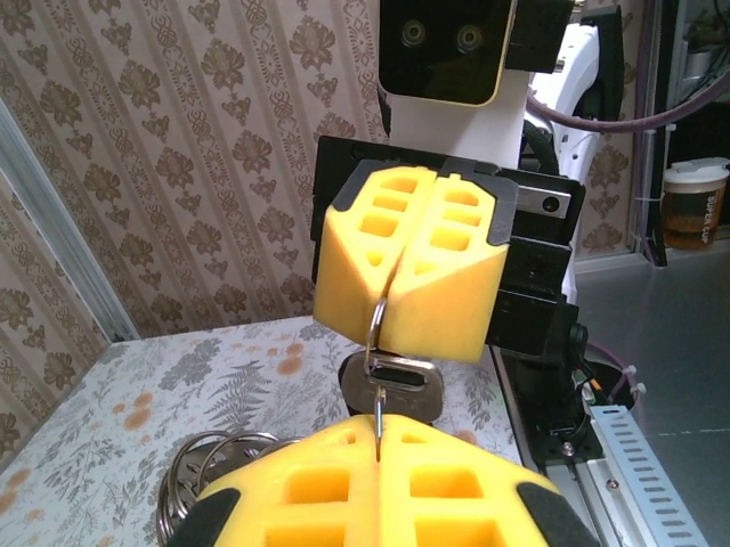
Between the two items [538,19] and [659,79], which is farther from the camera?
[659,79]

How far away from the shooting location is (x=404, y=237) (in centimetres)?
11.5

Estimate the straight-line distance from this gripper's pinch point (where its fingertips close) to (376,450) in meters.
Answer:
0.020

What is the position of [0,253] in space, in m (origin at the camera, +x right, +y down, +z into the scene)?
(-0.599, -0.034, 0.715)

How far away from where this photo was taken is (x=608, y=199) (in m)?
0.737

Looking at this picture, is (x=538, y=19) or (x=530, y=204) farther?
(x=530, y=204)

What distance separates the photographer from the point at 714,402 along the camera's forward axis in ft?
1.609

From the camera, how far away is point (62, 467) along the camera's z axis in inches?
23.97

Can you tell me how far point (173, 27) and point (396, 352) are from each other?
0.726 m

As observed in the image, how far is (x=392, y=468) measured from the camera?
0.069m

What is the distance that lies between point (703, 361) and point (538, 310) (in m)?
0.524

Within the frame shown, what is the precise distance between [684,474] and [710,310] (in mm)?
287

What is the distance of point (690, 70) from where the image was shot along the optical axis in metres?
0.636

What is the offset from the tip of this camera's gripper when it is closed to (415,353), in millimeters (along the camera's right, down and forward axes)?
(9, -16, 11)

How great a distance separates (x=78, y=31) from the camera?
2.151 feet

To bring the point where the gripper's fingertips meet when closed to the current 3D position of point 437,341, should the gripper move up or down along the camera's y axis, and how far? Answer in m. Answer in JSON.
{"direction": "up", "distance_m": 0.018}

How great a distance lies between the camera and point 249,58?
0.662 m

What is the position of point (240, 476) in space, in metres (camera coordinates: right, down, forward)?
(-0.020, 0.031, 0.067)

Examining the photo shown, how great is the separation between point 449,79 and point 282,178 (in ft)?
2.103

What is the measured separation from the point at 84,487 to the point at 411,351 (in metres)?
0.656

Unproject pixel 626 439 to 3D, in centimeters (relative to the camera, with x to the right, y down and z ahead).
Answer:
(27.8, 17.8, 47.5)

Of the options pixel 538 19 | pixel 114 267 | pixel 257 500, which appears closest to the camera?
pixel 257 500

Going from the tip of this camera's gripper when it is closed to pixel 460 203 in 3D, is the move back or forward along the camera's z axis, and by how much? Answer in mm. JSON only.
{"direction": "forward", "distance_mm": 43}

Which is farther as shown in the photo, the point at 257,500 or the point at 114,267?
the point at 114,267

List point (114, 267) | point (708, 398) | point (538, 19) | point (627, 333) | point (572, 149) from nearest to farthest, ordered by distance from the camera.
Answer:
point (538, 19)
point (572, 149)
point (708, 398)
point (627, 333)
point (114, 267)

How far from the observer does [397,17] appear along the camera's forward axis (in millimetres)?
139

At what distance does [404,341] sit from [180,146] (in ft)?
2.450
